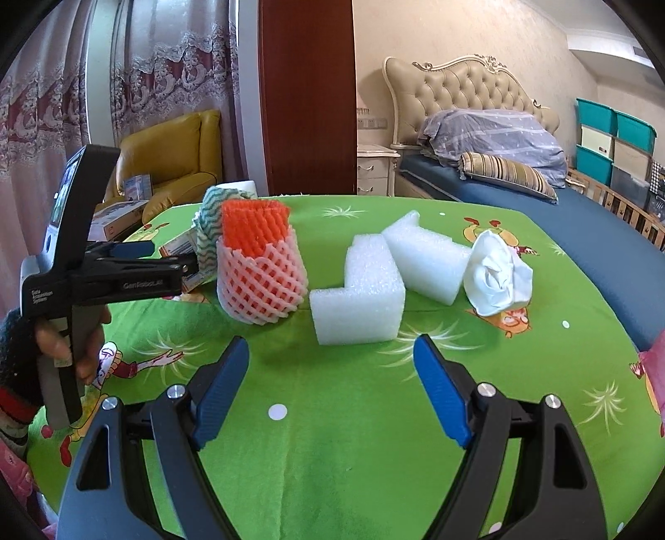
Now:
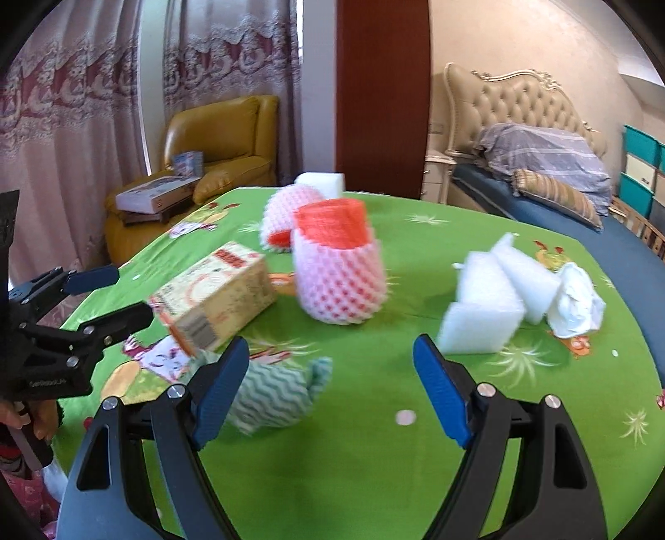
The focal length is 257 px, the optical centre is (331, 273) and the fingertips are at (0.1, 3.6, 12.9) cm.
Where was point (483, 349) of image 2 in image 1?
[371, 338]
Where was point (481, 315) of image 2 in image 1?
[352, 300]
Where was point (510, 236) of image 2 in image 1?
[414, 214]
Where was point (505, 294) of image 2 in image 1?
[384, 275]
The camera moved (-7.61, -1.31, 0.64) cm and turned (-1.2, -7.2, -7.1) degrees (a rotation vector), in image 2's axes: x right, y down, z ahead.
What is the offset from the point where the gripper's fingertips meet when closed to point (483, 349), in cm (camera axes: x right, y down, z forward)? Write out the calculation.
Match in image 1: (371, 338)
Lens distortion: too large to triangulate
Estimated depth ≈ 17.8 cm
Right of the camera ≈ 12.5 cm
Down from the camera ≈ 6.3 cm
From the fingertips = (right, down, depth) - fingertips = (12.5, 6.3, 17.8) - (0.1, 3.6, 12.9) = (12.4, 2.7, 4.9) cm
Would the fingertips close on that exact spot? no
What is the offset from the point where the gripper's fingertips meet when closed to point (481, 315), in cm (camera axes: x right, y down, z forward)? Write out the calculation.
Match in image 1: (352, 300)
Lens distortion: too large to triangulate
Estimated depth ≈ 15.9 cm
Right of the camera ≈ 10.7 cm
Down from the camera ≈ 3.0 cm
From the fingertips = (right, down, depth) - fingertips = (10.7, 3.0, 15.9) - (0.1, 3.6, 12.9) = (10.6, -0.6, 3.0) cm
Would the fingertips close on that exact spot? no
